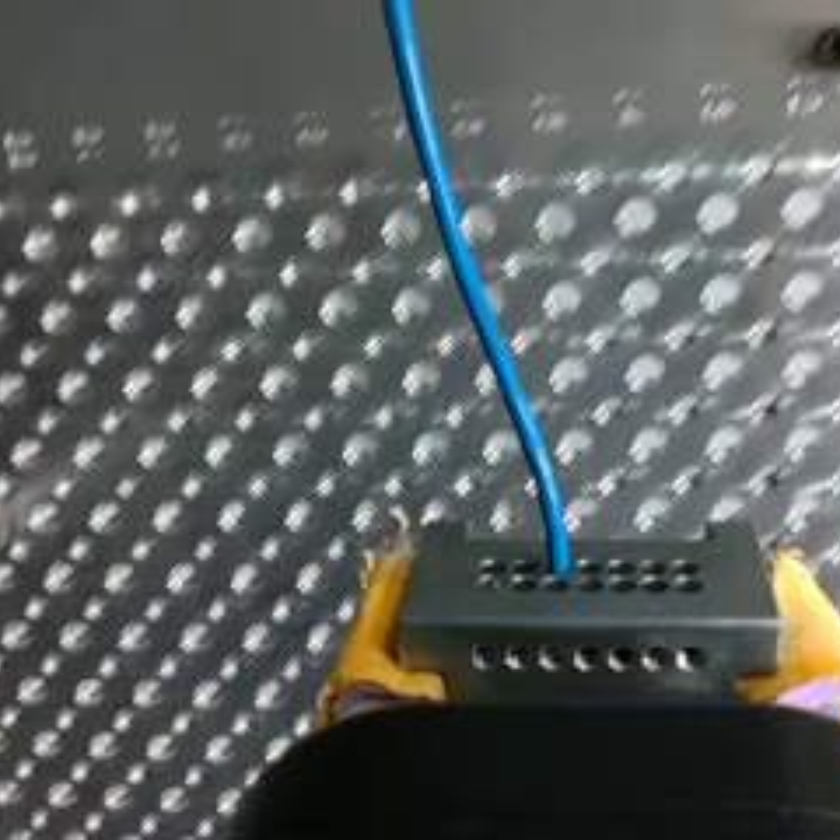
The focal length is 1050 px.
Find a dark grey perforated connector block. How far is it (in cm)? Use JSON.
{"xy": [645, 628], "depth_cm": 11.2}
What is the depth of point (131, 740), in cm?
33.7
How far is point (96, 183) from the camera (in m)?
0.275
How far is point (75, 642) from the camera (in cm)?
32.9
